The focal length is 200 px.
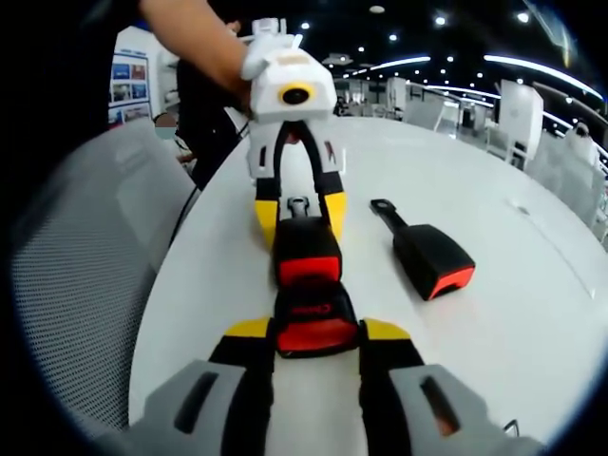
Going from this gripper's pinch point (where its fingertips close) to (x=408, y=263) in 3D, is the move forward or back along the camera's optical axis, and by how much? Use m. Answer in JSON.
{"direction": "forward", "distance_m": 0.026}

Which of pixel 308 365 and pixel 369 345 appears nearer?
pixel 369 345

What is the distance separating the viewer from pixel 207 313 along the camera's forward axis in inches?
5.32

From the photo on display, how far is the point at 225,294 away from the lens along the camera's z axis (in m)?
0.15

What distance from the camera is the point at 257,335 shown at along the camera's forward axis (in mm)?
85

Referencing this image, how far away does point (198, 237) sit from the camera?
0.22m

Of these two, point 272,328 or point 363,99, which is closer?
point 272,328

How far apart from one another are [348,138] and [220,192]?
1.626 ft

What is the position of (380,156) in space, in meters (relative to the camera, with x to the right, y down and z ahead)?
(0.168, -0.186, 0.442)

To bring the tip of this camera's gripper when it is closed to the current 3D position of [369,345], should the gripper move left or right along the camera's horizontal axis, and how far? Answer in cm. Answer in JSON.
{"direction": "right", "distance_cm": 2.3}

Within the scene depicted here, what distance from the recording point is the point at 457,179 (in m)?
0.34

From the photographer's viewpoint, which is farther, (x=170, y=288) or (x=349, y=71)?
(x=349, y=71)

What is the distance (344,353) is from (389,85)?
6.85 m

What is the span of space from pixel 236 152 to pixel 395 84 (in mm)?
6301

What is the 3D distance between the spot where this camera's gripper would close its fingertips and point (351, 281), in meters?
0.05

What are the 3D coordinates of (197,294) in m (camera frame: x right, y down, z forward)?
(-0.099, 0.054, 0.150)

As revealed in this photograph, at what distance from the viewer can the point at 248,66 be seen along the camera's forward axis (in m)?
0.12

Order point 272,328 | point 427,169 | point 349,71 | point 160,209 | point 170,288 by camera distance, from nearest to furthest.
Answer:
point 272,328 < point 170,288 < point 160,209 < point 427,169 < point 349,71

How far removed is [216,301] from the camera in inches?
5.70

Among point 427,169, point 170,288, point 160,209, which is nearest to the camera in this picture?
point 170,288

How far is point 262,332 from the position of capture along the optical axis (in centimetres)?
8.8

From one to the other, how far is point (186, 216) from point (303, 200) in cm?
18.1

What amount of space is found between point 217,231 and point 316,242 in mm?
140

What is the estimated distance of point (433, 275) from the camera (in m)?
0.12

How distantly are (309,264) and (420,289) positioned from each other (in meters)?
0.09

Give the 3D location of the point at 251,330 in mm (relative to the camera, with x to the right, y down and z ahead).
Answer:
(-30, 49, 89)

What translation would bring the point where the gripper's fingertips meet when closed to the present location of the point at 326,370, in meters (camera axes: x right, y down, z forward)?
(0.005, 0.021, -0.024)
